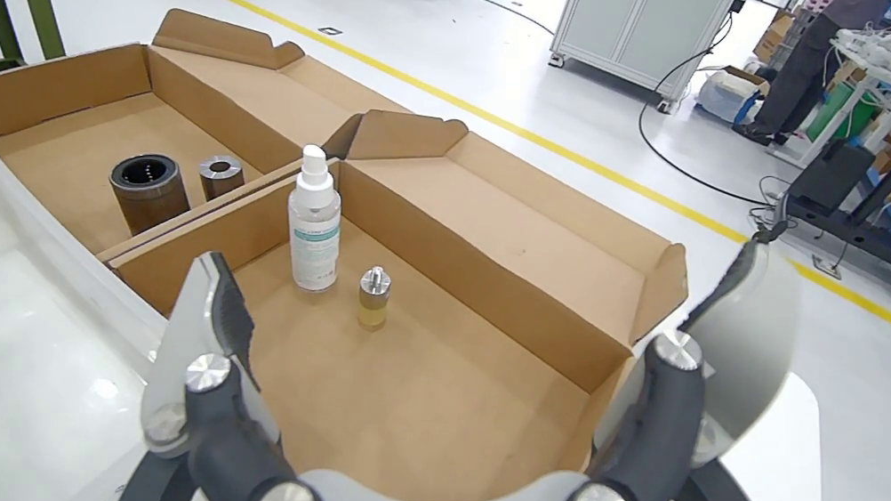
Q: Let's figure out how wide the bottle is. I need it in inches. Answer in a sentence.
A: The physical width of the bottle comes out to 1.6 inches.
Q: Estimate depth: the fitting. I need it in inches. Answer in a sentence.
A: From the look of it, the fitting is 13.8 inches from the camera.
